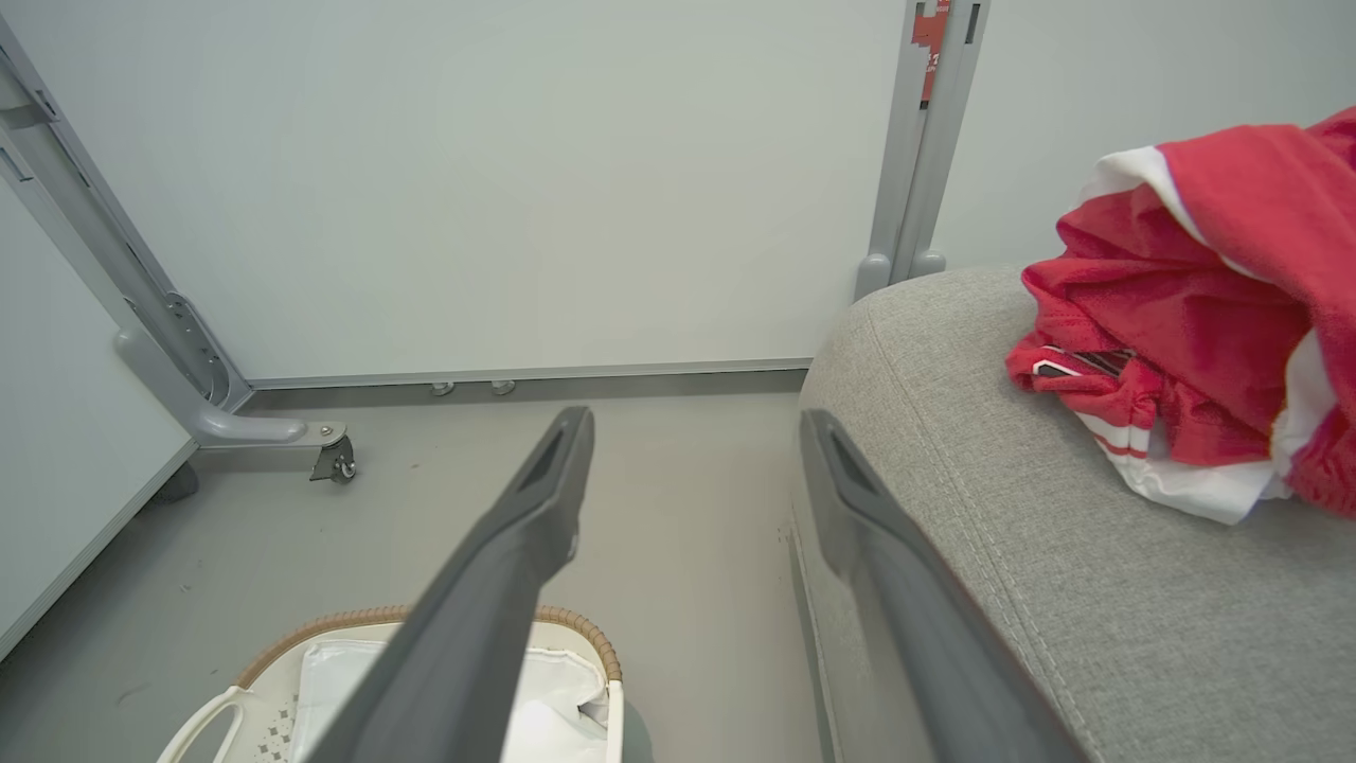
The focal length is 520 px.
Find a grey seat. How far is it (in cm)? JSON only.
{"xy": [1174, 618], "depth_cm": 17.5}
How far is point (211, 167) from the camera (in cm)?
59.4
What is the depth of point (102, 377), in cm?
57.0
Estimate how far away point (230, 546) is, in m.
0.649
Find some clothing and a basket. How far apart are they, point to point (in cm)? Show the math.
Clothing: at (1189, 345), depth ~ 19.5 cm
Basket: at (261, 697), depth ~ 37.4 cm
Gap in the image plane ~ 56.7 cm
Depth gap = 37.4 - 19.5 = 17.9 cm
Distance = sqrt(gap in the image plane**2 + depth gap**2) = sqrt(56.7**2 + 17.9**2) = 59.5 cm
